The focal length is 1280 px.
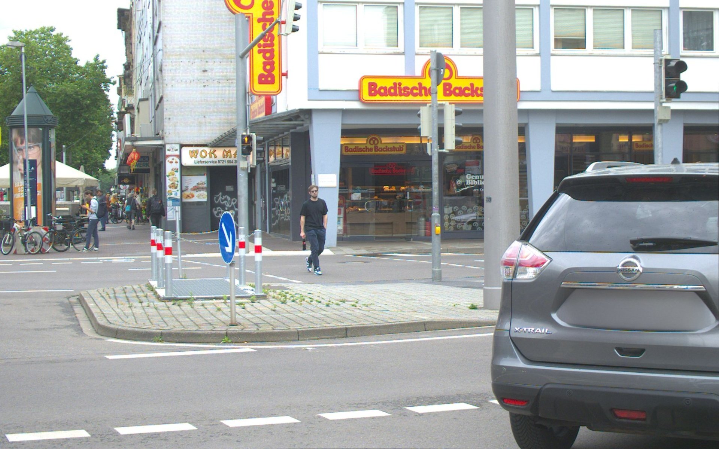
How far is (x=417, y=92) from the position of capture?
34.9 metres

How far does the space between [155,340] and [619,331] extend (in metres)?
8.77

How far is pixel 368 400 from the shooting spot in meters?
9.53

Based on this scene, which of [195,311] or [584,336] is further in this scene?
[195,311]

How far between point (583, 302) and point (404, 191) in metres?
39.5

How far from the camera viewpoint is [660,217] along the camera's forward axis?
6.11m

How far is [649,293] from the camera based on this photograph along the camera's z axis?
604cm

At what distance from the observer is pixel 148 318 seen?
1565cm

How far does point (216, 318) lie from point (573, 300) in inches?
383

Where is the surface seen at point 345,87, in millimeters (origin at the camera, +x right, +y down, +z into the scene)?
(-306, -3574, 34803)

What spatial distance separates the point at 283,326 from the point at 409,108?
21.4 meters

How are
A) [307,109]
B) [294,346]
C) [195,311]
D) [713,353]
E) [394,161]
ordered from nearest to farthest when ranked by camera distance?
[713,353] < [294,346] < [195,311] < [307,109] < [394,161]

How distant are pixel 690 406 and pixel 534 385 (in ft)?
2.71

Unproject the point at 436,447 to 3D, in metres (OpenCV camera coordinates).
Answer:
(0.48, 1.36, 7.75)

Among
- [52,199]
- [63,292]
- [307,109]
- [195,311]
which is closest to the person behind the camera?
[195,311]

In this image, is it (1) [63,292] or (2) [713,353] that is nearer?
(2) [713,353]

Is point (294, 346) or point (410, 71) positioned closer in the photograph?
point (294, 346)

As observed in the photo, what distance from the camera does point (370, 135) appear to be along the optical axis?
4218 cm

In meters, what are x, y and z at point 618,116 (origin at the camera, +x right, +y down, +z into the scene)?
(7.48, -2.94, 36.67)

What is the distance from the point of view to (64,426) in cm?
846

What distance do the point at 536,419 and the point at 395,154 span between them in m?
32.7

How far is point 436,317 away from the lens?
15.7 m

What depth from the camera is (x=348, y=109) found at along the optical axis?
3500 cm
